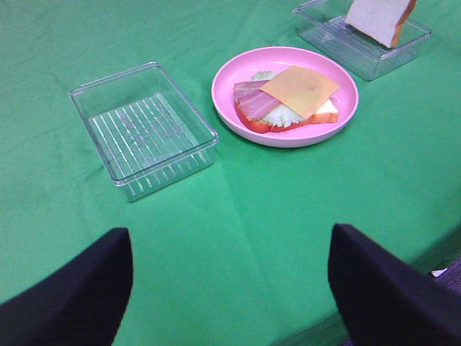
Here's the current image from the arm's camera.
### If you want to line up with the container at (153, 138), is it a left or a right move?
left

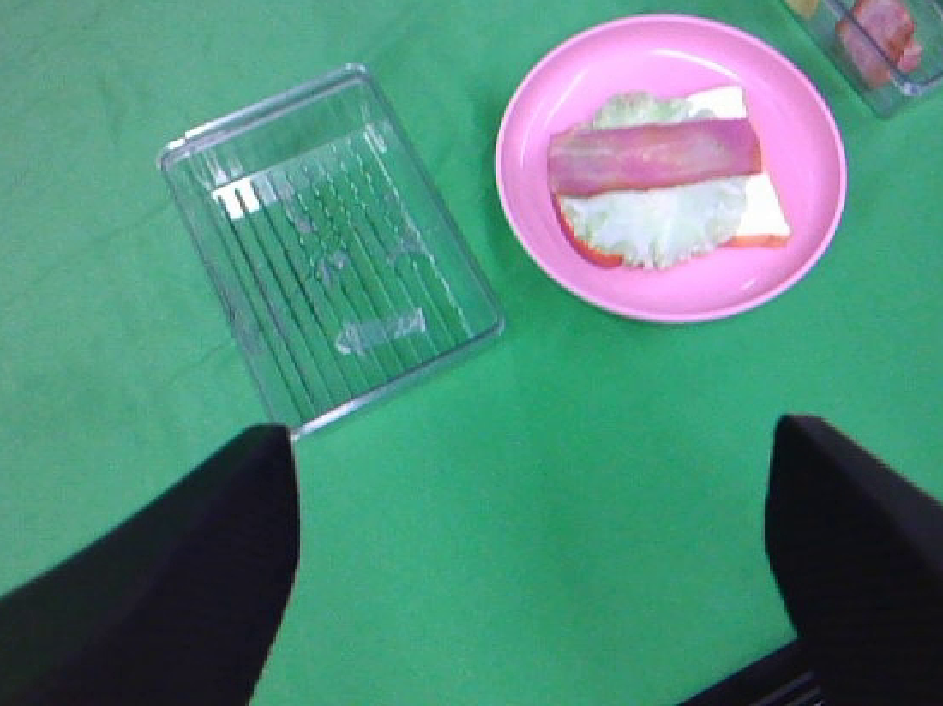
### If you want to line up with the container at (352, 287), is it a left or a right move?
left

